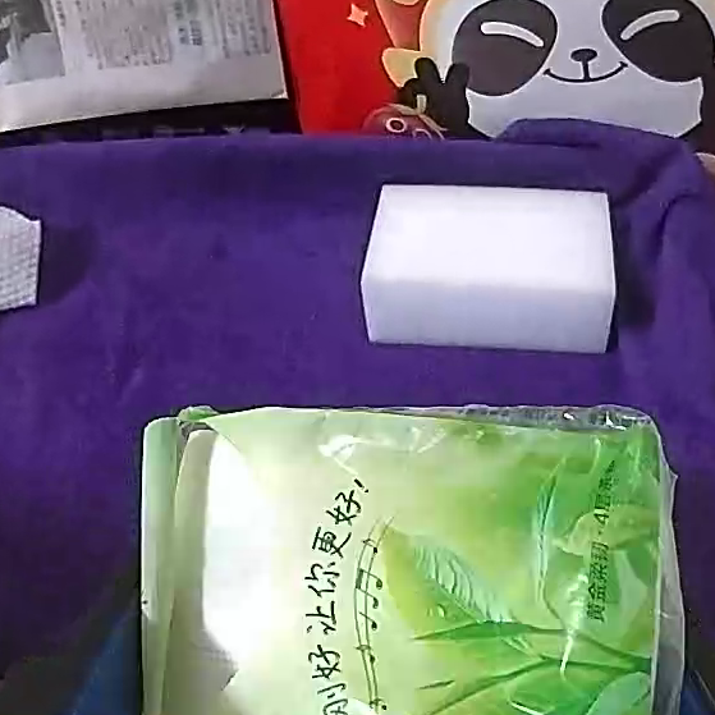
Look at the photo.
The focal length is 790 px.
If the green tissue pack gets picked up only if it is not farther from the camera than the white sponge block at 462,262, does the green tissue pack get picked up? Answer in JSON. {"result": "yes"}
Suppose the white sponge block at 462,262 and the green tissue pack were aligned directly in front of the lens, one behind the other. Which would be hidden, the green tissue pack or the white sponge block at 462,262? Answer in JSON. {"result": "the white sponge block"}
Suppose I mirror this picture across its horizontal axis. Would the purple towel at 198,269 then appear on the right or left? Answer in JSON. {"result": "left"}
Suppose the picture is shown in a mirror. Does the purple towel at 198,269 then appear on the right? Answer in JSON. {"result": "yes"}
